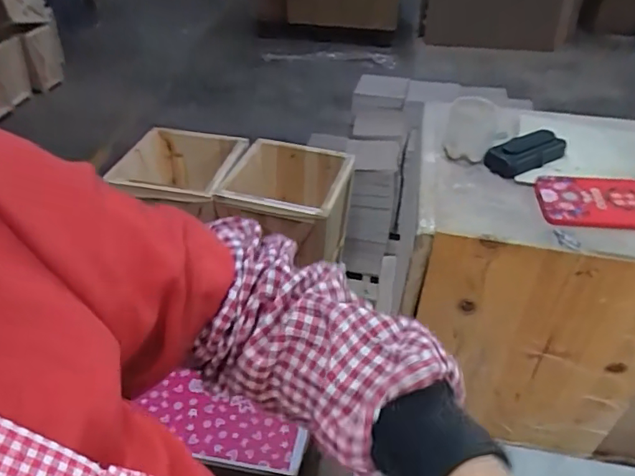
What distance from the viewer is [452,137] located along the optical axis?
0.664m

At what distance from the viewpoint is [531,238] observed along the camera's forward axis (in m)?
0.522

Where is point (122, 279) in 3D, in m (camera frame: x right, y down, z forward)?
(-0.090, 0.019, 0.231)

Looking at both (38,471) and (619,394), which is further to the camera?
(619,394)

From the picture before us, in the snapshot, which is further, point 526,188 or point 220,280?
point 526,188

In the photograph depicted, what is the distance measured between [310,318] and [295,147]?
922 millimetres

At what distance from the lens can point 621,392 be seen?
604 mm

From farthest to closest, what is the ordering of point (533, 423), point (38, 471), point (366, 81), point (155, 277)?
point (366, 81) → point (533, 423) → point (155, 277) → point (38, 471)

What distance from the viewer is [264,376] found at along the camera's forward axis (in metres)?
0.298

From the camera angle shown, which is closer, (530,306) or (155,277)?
(155,277)

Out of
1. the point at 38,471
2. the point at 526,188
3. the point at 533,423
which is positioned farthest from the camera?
the point at 533,423

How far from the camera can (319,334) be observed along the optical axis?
0.293 metres

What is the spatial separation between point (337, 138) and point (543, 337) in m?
1.693

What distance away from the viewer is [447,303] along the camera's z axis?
576 millimetres

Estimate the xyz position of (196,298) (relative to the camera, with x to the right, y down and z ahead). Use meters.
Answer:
(-0.070, 0.035, 0.286)

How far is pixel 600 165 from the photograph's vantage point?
642mm

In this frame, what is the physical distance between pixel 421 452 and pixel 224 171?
1020mm

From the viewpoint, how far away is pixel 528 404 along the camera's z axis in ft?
2.166

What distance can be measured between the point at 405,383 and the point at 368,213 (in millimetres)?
1528

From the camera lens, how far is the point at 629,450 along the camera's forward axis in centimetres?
69.3

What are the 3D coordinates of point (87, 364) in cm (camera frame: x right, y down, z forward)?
(-8.2, 4.5, 17.8)

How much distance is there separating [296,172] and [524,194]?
659 millimetres

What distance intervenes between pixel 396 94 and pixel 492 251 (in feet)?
4.812
